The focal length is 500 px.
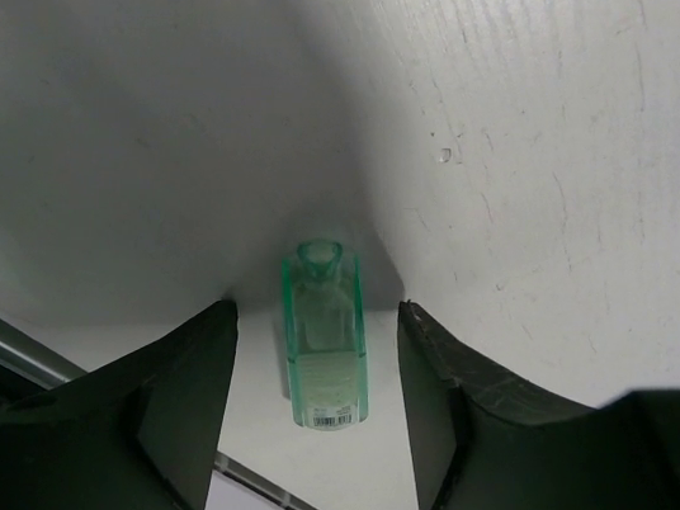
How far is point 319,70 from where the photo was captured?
10.2cm

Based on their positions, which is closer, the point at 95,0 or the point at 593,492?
the point at 593,492

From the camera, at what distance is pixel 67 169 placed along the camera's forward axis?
0.365 feet

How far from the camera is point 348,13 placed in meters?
0.095

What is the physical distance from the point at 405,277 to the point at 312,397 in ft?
0.152

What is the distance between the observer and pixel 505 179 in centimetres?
12.6

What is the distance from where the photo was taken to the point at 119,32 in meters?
0.093

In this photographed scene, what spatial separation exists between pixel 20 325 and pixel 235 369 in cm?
6.6

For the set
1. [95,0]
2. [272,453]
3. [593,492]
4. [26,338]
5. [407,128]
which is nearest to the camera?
[593,492]

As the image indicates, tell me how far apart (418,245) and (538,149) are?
0.129ft

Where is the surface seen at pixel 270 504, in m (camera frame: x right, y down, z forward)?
(-0.035, 0.125, 0.247)

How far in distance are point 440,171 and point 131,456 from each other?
9.0 cm

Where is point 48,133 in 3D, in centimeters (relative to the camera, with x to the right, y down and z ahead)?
(-6.2, -2.6, 10.5)

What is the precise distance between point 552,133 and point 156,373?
0.101m

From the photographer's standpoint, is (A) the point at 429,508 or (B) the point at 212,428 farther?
(B) the point at 212,428

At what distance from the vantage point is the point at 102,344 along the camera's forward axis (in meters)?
0.154

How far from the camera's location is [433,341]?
107 millimetres

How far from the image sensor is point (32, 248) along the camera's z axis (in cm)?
12.6

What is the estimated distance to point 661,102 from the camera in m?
0.115

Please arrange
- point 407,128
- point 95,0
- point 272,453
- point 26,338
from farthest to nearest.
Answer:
1. point 272,453
2. point 26,338
3. point 407,128
4. point 95,0

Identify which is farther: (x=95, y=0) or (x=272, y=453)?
(x=272, y=453)

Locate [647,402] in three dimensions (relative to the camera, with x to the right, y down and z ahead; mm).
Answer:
(21, 10, 34)

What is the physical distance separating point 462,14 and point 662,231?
93mm
